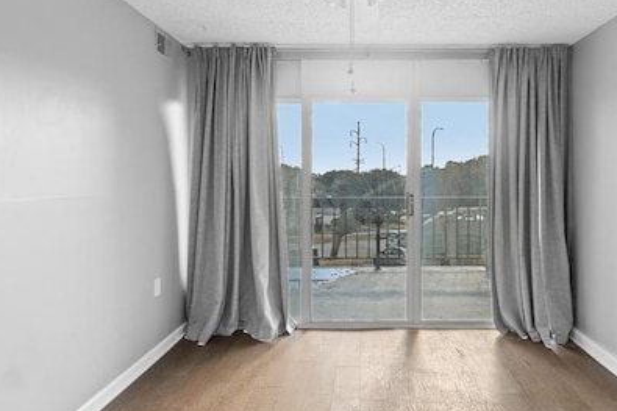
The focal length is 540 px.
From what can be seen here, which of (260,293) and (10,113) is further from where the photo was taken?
(260,293)

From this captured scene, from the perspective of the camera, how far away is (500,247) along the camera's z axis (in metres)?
4.03

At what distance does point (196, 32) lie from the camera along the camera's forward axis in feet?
12.9

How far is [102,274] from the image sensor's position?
10.2ft

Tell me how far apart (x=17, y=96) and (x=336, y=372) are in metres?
2.29

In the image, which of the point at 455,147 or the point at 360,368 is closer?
the point at 360,368

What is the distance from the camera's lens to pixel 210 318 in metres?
4.20

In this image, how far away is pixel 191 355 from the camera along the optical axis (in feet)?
12.8

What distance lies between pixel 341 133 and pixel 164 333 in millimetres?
1995

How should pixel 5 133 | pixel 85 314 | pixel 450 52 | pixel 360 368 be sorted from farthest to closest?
pixel 450 52
pixel 360 368
pixel 85 314
pixel 5 133

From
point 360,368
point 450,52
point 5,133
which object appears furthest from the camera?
point 450,52

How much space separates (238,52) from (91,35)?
1.43 metres

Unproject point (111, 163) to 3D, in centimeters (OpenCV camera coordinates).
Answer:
(-110, -24, 322)

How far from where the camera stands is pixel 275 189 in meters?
4.25

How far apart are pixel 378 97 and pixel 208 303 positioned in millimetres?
2092

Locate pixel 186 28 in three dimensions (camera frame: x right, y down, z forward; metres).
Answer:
(-0.83, -1.24, 3.86)

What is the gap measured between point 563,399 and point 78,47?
126 inches

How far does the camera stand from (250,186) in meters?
4.22

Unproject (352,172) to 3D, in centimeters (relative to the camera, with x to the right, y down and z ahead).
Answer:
(37, -27, 439)

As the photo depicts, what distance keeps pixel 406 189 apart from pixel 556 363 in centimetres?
170

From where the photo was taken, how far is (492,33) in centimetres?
367

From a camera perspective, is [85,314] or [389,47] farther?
[389,47]

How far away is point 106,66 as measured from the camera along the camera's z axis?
3.15 meters
